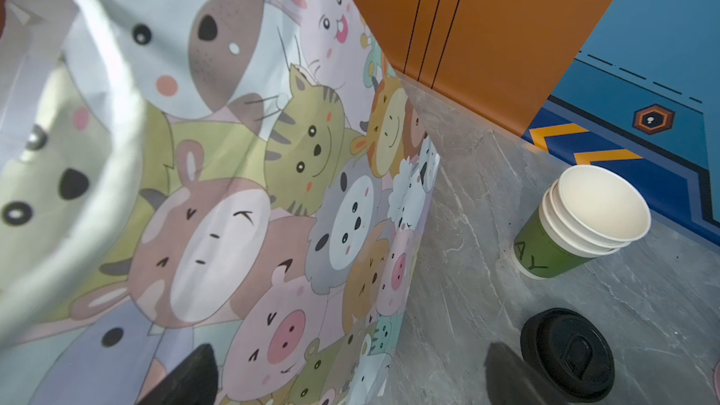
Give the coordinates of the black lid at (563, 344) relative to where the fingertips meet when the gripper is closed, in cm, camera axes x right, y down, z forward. [23.4, 11.4, 24.3]
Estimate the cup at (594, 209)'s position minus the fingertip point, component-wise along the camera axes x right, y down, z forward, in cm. [27.6, -2.4, 25.4]
